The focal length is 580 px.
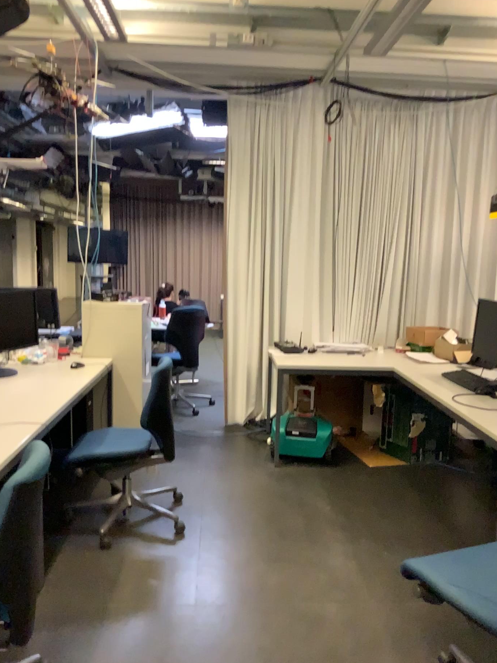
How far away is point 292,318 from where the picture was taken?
4928mm

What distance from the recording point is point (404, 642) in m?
2.20

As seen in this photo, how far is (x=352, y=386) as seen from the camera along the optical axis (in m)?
4.90

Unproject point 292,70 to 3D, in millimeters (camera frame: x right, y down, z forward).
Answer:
(325, -1923, 4261)

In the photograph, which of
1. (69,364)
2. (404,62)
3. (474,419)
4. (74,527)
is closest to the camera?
(474,419)

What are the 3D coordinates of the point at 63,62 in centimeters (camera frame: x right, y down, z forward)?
(-121, -176, 380)

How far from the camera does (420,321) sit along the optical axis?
16.1 ft

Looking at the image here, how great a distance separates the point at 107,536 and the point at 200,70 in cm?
331

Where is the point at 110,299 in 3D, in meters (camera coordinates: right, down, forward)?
(-1.05, -0.24, 4.40)

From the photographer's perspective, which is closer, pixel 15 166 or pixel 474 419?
pixel 474 419

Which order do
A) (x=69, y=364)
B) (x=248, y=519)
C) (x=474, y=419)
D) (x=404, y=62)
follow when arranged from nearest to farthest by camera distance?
(x=474, y=419), (x=248, y=519), (x=69, y=364), (x=404, y=62)

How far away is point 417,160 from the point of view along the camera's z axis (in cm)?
475

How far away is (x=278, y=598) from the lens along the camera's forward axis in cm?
246

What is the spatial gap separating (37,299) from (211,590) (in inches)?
81.9

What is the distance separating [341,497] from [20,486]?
7.69 feet

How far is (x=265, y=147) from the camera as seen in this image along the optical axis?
469 centimetres

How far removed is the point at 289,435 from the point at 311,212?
1856 millimetres

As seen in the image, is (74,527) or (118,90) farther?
(118,90)

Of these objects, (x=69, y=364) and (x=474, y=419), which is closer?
(x=474, y=419)

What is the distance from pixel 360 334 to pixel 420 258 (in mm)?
810

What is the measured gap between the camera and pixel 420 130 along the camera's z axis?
471cm

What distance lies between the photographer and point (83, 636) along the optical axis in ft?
7.17

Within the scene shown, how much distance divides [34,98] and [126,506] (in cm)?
221
